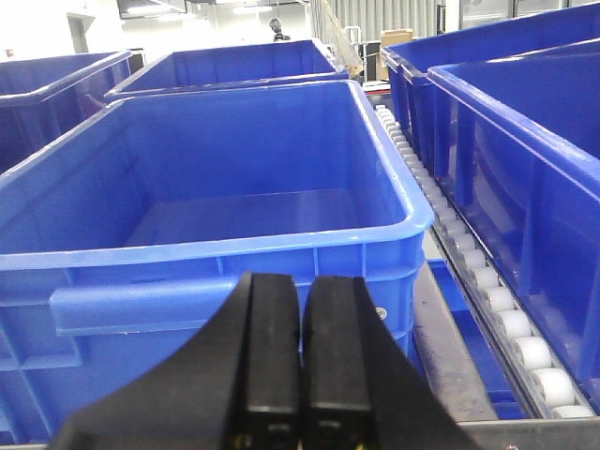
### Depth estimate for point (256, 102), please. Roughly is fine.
It's about 63 cm away.

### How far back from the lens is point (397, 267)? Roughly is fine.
Around 25 cm.

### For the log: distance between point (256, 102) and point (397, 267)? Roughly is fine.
42 cm

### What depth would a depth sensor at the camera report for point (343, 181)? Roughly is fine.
The camera is 67 cm from point (343, 181).

